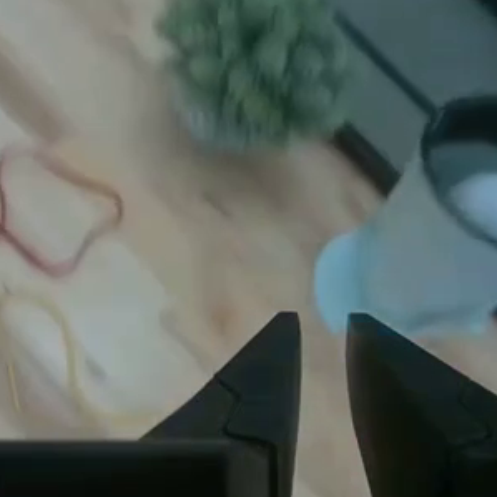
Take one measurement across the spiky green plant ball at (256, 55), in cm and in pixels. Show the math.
Physical size ≈ 12.1 cm
Opposite edges: (186, 103), (328, 7)
Apparent size = sqrt((328 - 186)^2 + (103 - 7)^2) = 171 px
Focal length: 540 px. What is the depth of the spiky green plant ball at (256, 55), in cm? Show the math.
Distance from the camera = focal length * physical size / apparent size = 540 * 12.1 / 171 = 38.2 cm
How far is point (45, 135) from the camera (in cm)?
40.2
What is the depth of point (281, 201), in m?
0.462
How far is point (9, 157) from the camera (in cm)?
38.3
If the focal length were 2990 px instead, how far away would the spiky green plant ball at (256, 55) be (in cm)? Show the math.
Distance from the camera = focal length * physical size / apparent size = 2990 * 12.1 / 171 = 211.6 cm
